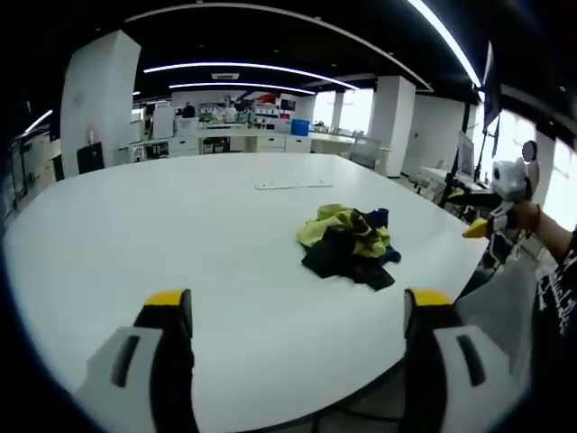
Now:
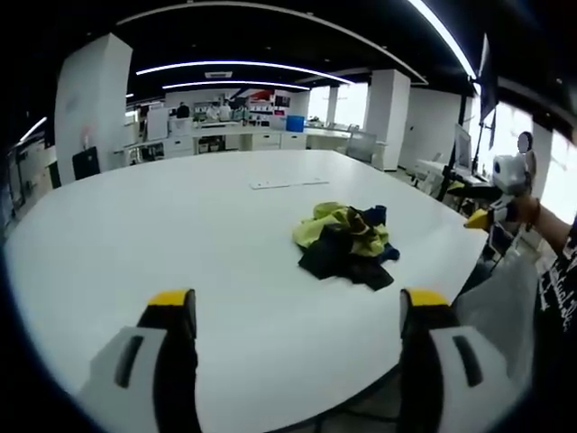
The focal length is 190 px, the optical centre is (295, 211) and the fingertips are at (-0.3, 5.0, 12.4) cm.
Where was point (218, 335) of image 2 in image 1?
[216, 333]
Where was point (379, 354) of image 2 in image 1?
[377, 354]
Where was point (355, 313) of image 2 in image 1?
[356, 314]
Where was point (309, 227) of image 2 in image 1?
[313, 228]
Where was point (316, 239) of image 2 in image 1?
[320, 239]
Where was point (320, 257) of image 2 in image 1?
[323, 256]
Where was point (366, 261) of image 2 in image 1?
[368, 262]
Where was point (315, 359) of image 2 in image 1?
[316, 356]
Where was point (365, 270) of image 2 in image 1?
[367, 270]
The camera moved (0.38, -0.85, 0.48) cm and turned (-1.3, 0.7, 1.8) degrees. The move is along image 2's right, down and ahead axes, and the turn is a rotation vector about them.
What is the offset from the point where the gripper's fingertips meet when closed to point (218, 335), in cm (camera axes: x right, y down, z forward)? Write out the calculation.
Match in image 1: (216, 333)
Lens distortion: too large to triangulate
Depth ≈ 18.9 cm
Right of the camera ≈ -9.7 cm
Down from the camera ≈ 15.6 cm
Offset = (right, down, depth) - fingertips = (-9.7, 15.6, 18.9) - (-0.3, 5.0, 12.4) = (-9.4, 10.6, 6.5) cm
Between the fingers? no
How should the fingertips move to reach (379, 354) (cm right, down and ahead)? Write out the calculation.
Match in image 1: (377, 354)
Lens distortion: too large to triangulate
Depth ≈ 17.6 cm
Right of the camera ≈ 10.8 cm
Down from the camera ≈ 18.4 cm
Offset = (right, down, depth) - fingertips = (10.8, 18.4, 17.6) - (-0.3, 5.0, 12.4) = (11.1, 13.4, 5.2) cm
Between the fingers? no
